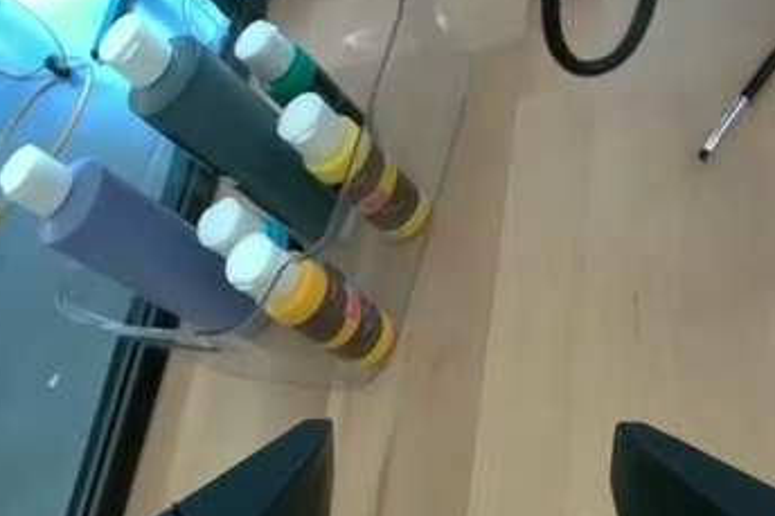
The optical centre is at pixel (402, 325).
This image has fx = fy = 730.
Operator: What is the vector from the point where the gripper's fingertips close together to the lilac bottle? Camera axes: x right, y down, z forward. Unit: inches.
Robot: (-6.2, -2.7, 10.0)
